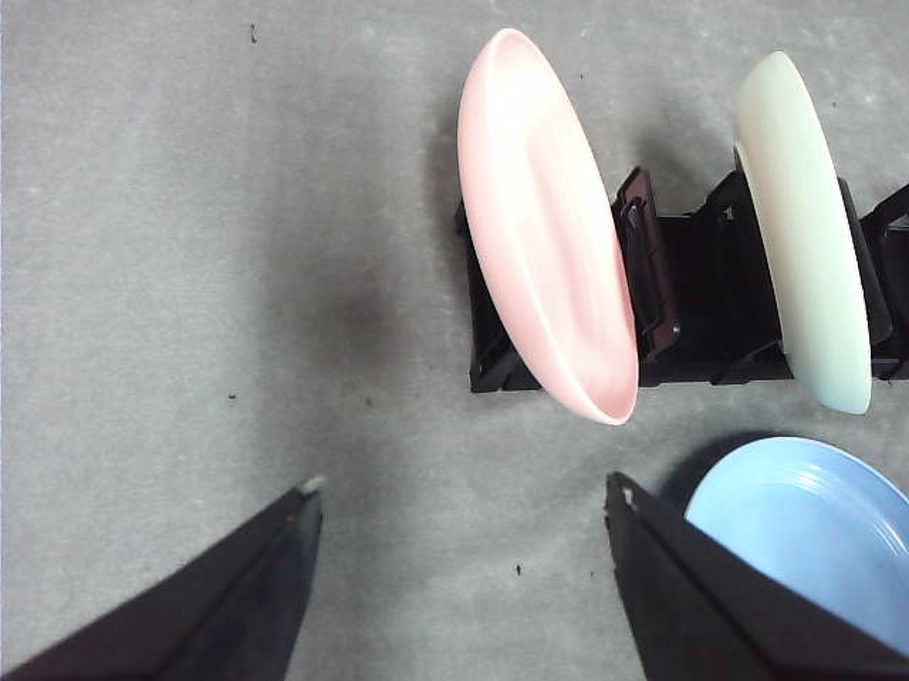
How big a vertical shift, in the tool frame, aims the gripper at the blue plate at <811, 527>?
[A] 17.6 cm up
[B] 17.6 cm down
B

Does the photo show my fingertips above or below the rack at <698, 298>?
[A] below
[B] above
A

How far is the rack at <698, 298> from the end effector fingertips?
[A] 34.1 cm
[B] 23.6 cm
A

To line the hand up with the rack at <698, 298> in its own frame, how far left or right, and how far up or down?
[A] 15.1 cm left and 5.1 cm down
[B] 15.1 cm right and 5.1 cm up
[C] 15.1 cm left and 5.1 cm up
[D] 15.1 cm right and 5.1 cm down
D

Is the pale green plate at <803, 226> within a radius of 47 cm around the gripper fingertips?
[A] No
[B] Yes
B

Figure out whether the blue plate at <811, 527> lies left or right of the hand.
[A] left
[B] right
B

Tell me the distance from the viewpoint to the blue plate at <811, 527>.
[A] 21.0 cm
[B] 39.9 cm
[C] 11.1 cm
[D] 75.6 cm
B

